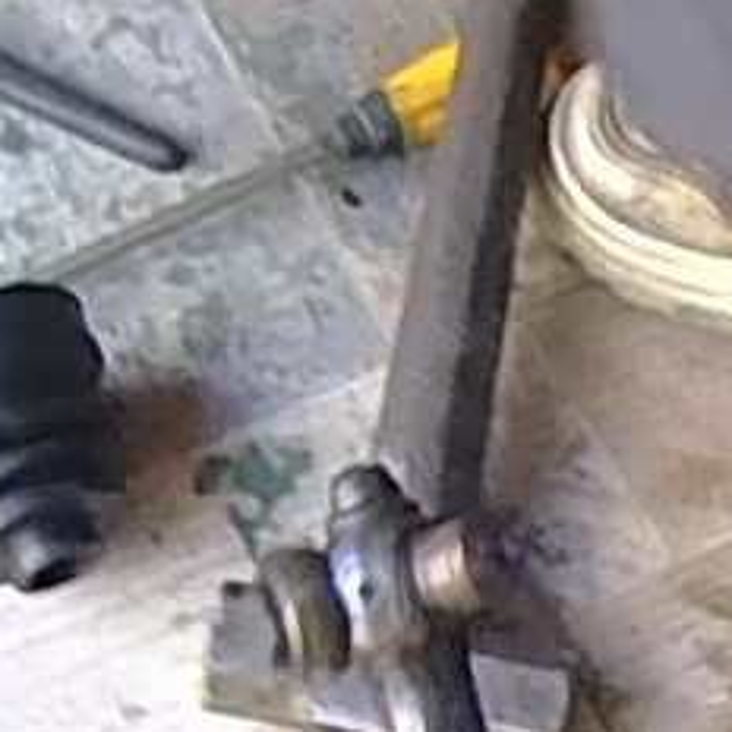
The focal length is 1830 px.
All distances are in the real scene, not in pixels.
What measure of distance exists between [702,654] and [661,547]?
0.127 ft

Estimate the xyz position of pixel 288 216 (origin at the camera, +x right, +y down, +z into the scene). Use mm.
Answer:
(-28, -54, 667)

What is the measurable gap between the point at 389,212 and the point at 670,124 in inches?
13.78

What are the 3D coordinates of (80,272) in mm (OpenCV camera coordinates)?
(-102, -33, 650)

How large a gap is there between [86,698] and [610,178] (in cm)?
24.2

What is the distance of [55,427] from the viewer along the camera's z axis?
552mm

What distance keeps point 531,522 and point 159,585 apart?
0.406 feet

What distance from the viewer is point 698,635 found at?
586 mm

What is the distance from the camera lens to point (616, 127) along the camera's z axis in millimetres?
618

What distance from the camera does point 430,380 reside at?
1.883 ft

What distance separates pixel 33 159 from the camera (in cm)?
68.6

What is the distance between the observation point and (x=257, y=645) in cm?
53.5

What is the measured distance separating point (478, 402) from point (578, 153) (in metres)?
0.098

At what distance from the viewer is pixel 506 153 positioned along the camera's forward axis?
614 mm

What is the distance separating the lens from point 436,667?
38.7 cm

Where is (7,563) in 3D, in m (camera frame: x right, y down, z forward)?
(-0.110, 0.060, 0.553)

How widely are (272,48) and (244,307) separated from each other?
0.120m

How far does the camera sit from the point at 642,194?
2.014ft
